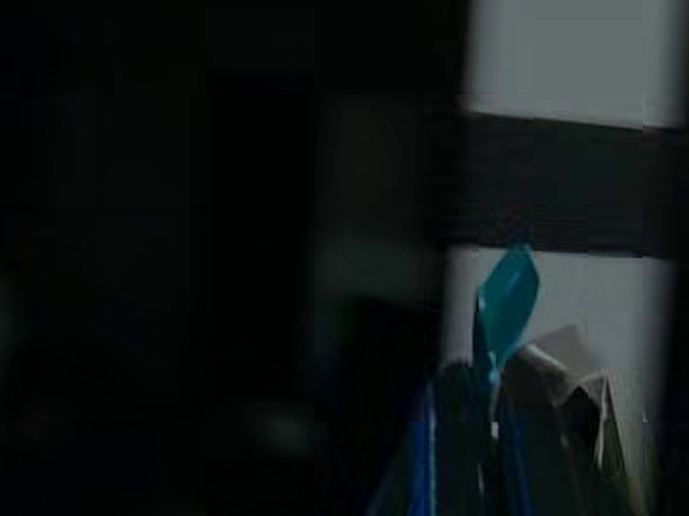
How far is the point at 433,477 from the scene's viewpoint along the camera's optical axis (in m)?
0.074

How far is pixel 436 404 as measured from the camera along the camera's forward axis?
8.5 centimetres

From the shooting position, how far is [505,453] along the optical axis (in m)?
0.077

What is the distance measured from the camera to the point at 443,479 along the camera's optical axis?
7.3cm

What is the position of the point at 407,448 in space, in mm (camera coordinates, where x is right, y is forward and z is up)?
(7, 79, -22)

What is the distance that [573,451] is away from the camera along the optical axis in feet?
0.250

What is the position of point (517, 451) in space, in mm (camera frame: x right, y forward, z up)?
(19, 76, -22)

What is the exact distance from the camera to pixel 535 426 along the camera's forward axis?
0.080 meters

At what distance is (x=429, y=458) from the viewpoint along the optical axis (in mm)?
76

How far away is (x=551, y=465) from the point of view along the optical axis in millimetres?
73

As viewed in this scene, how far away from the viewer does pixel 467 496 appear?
7.2 cm
